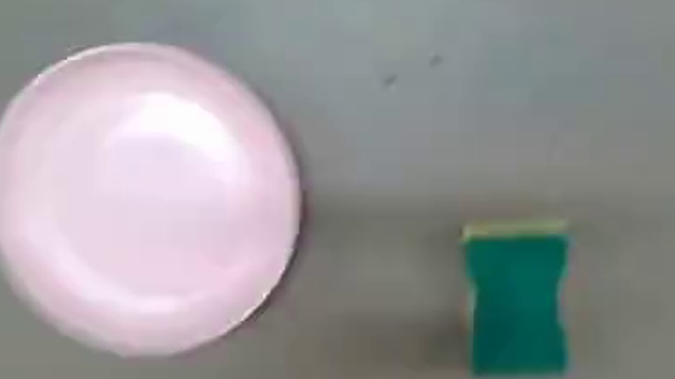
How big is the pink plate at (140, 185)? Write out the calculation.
Real size ~ 19.8 cm
Opposite edges: (28, 85), (253, 310)
Apparent size = sqrt((253 - 28)**2 + (310 - 85)**2) = 318 px
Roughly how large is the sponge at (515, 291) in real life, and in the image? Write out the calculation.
Real size ~ 10.3 cm
Opposite edges: (515, 222), (515, 374)
Apparent size = 374 - 222 = 152 px
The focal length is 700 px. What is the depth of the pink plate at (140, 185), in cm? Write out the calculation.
Distance = focal length * real size / apparent size = 700 * 19.8 / 318 = 43.6 cm
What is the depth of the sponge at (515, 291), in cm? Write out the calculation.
Distance = focal length * real size / apparent size = 700 * 10.3 / 152 = 47.4 cm
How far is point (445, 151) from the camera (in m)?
0.468
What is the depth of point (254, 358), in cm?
49.6
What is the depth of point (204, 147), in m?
0.461
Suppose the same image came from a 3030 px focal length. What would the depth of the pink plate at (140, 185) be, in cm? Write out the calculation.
Distance = focal length * real size / apparent size = 3030 * 19.8 / 318 = 188.7 cm
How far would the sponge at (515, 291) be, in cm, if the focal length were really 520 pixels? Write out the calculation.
Distance = focal length * real size / apparent size = 520 * 10.3 / 152 = 35.2 cm
